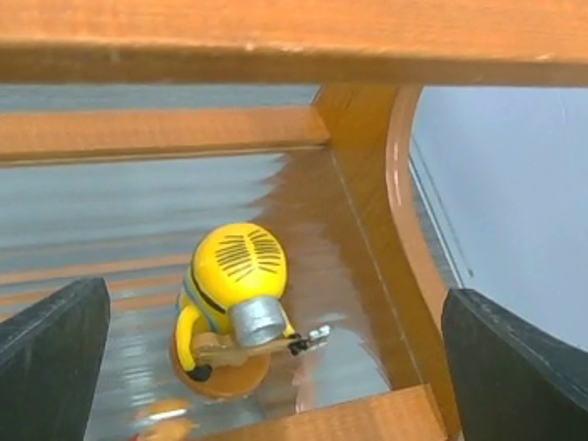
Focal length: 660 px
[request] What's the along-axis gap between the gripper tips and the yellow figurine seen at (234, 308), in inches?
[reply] 0.4 in
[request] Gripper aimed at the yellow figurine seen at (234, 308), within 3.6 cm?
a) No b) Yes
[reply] b)
